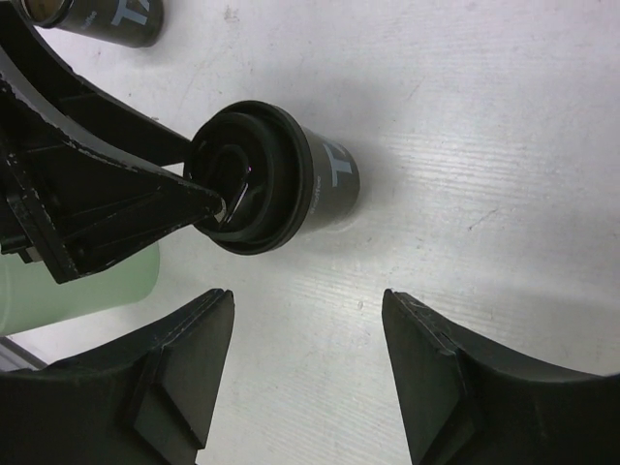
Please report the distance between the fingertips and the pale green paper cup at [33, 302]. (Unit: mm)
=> 274 mm, roughly.
